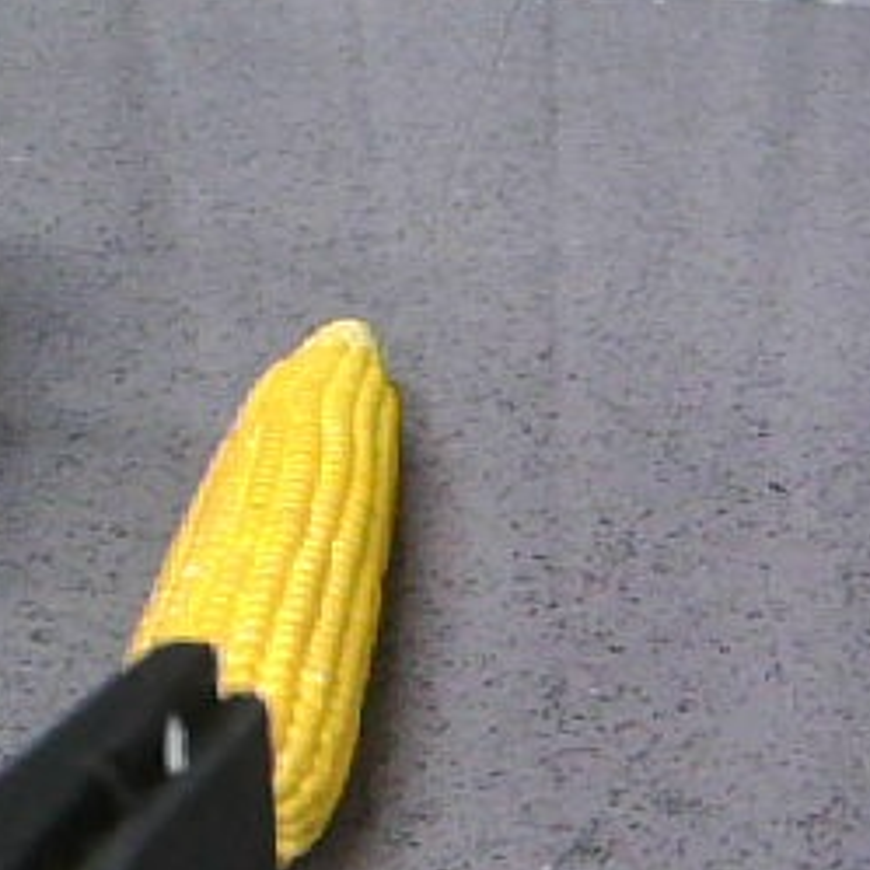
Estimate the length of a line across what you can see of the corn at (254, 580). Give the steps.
True size ≈ 4.7 cm
Edge pixels: (167, 564), (380, 604)
Size in the image = sqrt((380 - 167)^2 + (604 - 564)^2) = 217 px
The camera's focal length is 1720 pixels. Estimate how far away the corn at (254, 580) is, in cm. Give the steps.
Depth = focal length * true size / size in the image = 1720 * 4.7 / 217 = 37.3 cm
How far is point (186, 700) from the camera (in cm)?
10.2
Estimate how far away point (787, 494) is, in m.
0.48
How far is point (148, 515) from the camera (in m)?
0.46
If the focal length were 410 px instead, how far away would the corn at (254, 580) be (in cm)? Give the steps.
Depth = focal length * true size / size in the image = 410 * 4.7 / 217 = 8.9 cm
